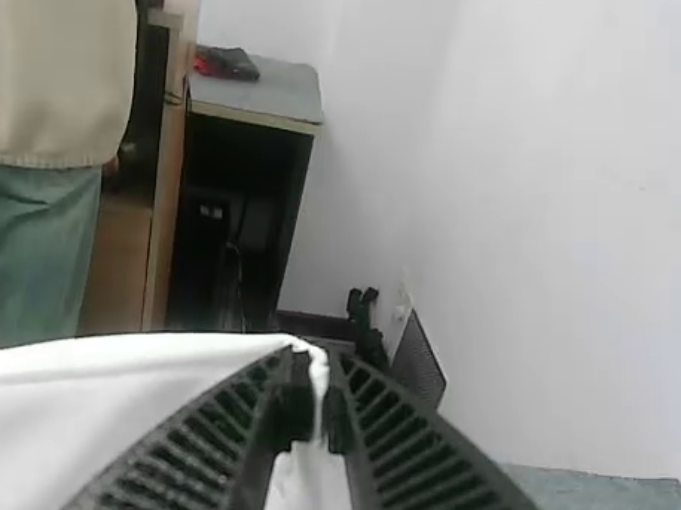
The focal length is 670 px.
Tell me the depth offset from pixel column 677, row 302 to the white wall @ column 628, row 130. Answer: approximately 0.115 m
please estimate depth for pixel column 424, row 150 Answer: approximately 1.618 m
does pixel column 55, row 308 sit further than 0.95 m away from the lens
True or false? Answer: true
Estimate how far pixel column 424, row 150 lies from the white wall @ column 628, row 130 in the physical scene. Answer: approximately 0.819 m
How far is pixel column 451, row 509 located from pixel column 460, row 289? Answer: approximately 1.257 m
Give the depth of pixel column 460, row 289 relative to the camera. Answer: approximately 1.326 m
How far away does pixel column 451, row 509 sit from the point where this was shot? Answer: approximately 0.089 m
